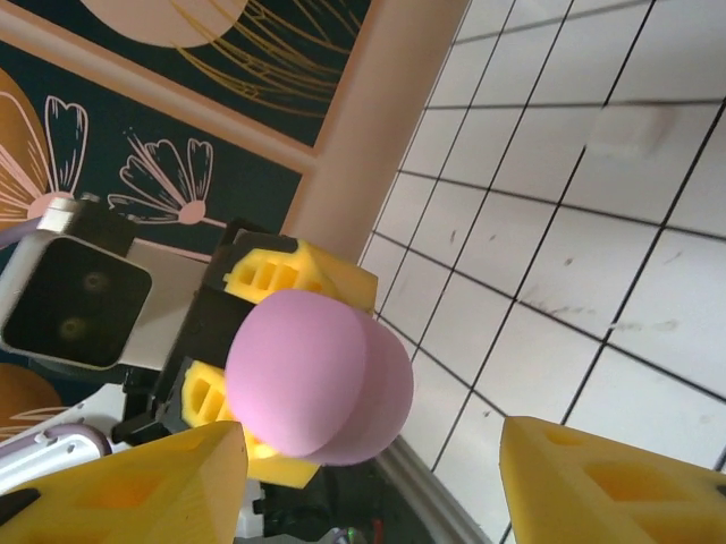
The distance from the camera to the case located at (312,375) comes out to 111 millimetres.
Measured against the claw, the case located at (312,375) lies left.
